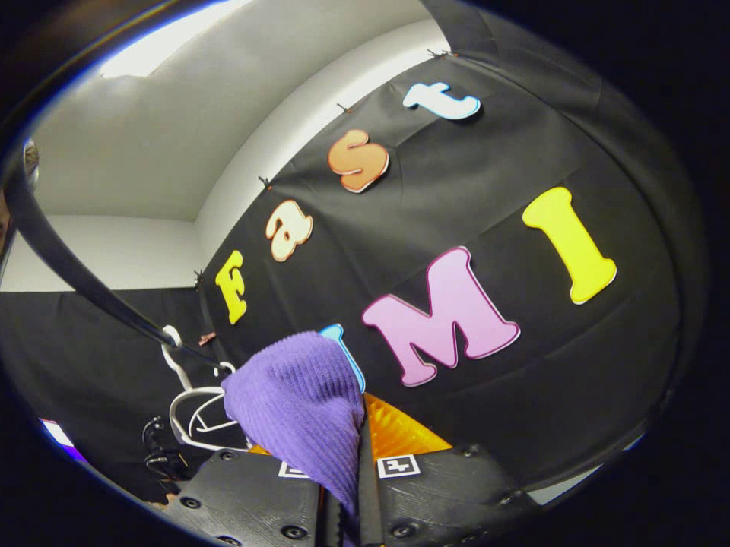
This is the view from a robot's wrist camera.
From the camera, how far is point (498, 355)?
Estimated at 19.0 in.
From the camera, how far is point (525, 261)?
Estimated at 18.4 in.
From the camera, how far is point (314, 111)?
Estimated at 51.7 in.
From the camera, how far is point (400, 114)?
Estimated at 25.8 in.
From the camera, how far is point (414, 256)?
Estimated at 24.2 in.
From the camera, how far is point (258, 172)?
Estimated at 60.1 in.
